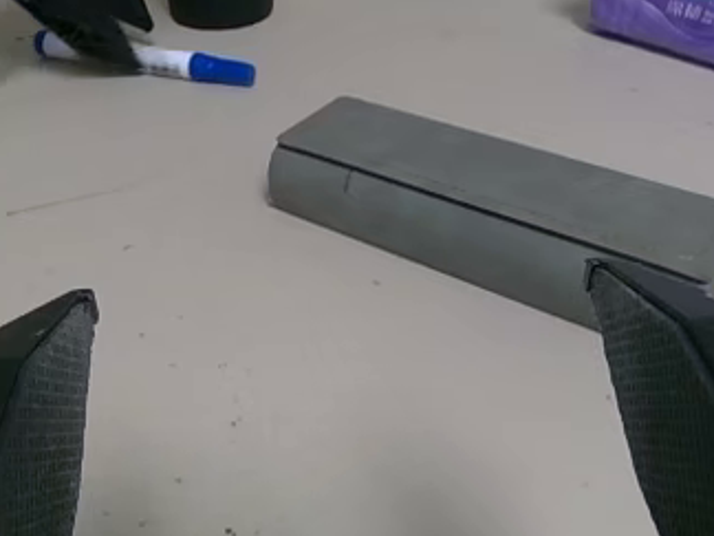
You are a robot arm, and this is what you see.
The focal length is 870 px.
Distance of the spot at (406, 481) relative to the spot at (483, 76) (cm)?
26.1 centimeters.

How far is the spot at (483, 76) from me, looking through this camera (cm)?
43.5 centimeters.

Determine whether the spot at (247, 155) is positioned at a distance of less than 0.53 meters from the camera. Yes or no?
Yes.

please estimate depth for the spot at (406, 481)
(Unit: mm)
229 millimeters.

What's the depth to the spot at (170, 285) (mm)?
295 millimeters.

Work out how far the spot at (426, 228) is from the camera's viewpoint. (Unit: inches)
11.7 inches.

